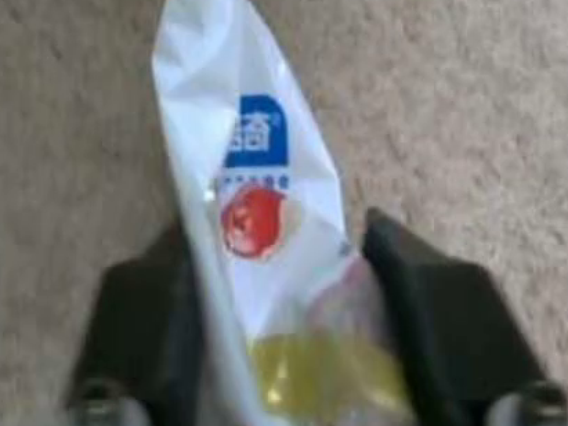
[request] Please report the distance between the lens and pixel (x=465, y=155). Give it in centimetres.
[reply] 18.0
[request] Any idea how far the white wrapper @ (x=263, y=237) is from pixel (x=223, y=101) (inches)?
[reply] 0.8
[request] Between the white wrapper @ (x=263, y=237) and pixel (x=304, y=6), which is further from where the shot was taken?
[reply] pixel (x=304, y=6)
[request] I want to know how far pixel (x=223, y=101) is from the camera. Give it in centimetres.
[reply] 12.2
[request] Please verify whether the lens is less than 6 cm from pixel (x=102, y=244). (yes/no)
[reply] No.
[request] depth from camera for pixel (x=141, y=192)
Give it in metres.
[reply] 0.140
